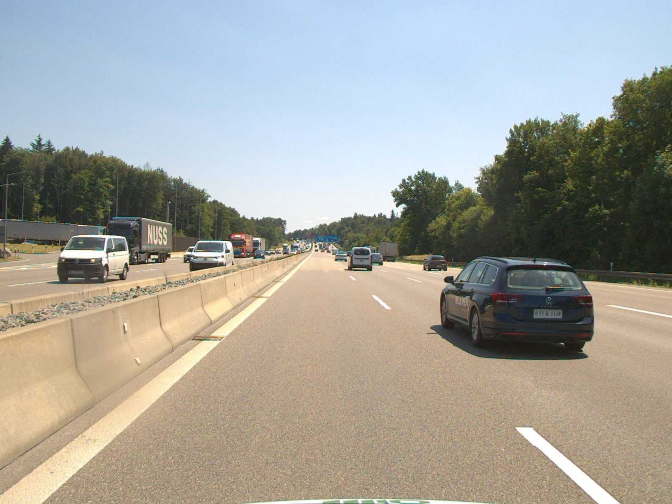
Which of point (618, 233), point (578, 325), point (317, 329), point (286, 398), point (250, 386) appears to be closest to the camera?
point (286, 398)

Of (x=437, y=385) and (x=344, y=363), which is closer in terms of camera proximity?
(x=437, y=385)

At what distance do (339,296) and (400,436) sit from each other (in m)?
17.3

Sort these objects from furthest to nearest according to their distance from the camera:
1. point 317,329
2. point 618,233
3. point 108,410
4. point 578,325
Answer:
1. point 618,233
2. point 317,329
3. point 578,325
4. point 108,410

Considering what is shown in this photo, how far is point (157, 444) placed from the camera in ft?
17.7

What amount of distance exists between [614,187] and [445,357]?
51.3 m

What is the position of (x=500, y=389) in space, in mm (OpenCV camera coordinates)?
(1901, 1511, 7811)

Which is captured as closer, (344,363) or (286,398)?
(286,398)

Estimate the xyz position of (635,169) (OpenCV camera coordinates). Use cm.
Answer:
(2428, -637, 5487)

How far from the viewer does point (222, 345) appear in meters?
10.9

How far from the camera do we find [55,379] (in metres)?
5.96

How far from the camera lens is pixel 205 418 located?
20.4 feet

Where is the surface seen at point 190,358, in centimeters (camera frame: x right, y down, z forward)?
(-203, 143, 951)

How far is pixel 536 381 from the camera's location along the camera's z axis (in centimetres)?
835

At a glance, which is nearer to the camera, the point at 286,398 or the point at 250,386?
the point at 286,398

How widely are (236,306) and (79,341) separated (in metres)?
10.8

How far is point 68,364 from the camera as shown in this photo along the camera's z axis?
633 cm

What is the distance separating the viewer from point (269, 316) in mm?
15648

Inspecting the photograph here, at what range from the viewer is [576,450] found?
5.38 meters

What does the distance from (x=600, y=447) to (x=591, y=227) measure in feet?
197

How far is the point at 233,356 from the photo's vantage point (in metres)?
9.83

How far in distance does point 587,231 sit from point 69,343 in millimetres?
62200

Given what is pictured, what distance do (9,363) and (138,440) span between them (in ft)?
3.75
